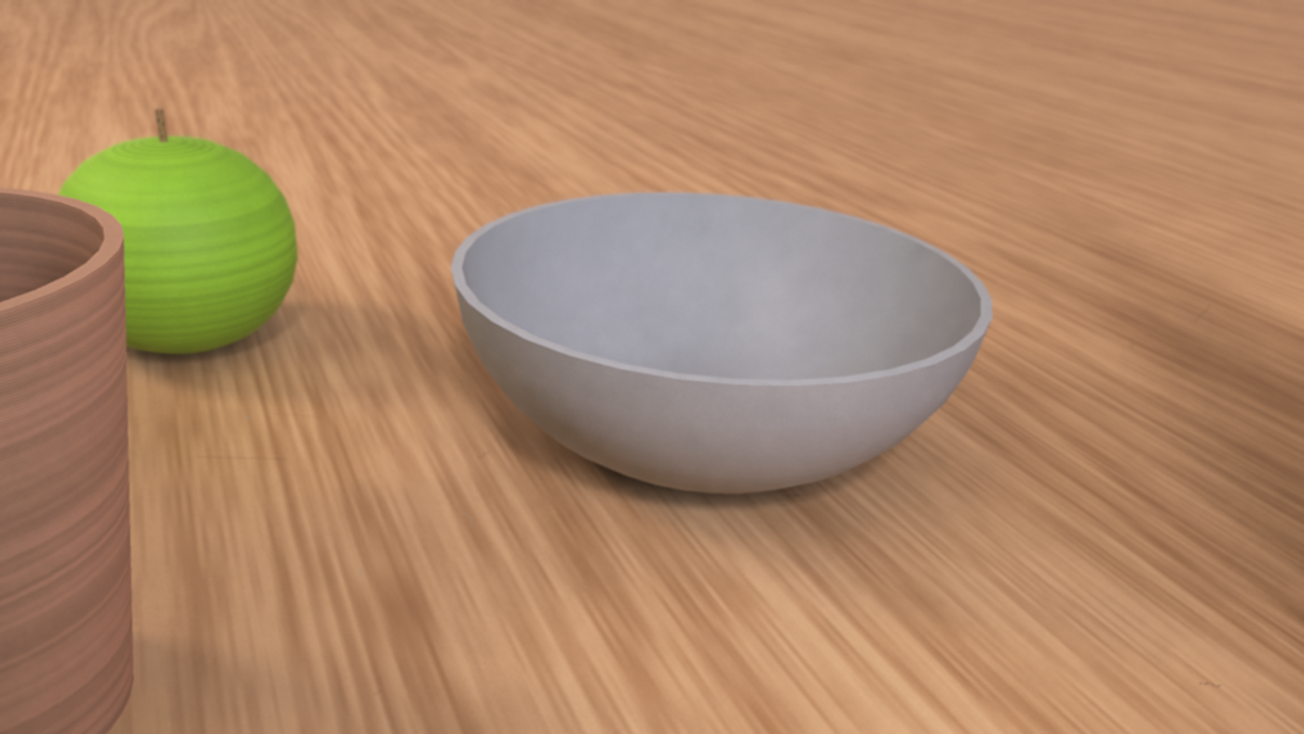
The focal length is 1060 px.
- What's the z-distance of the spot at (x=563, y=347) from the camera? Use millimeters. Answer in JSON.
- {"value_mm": 250}
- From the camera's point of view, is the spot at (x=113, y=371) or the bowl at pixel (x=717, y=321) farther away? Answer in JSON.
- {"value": "bowl at pixel (x=717, y=321)"}
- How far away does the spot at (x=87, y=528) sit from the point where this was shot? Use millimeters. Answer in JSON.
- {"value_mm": 182}
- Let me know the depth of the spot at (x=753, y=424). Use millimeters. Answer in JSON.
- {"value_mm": 244}
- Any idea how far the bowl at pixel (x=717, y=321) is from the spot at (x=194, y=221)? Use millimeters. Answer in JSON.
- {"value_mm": 173}
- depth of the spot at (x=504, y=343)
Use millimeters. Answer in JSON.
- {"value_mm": 262}
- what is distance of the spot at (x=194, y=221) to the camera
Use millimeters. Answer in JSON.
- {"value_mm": 321}
